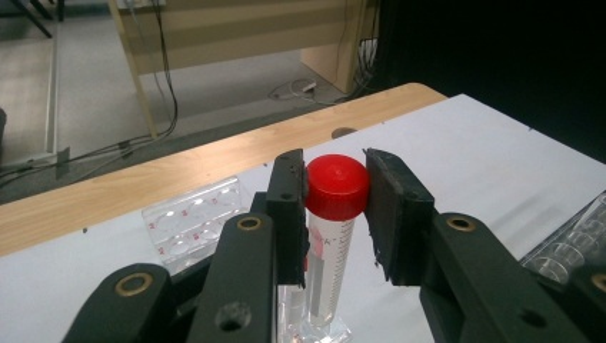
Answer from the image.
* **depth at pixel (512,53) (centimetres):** 91
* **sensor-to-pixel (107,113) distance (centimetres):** 173
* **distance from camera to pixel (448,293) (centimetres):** 7
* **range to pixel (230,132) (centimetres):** 162
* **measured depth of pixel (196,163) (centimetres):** 41
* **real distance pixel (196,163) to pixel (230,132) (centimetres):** 125
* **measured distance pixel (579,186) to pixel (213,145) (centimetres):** 48
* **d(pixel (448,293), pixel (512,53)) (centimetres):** 109
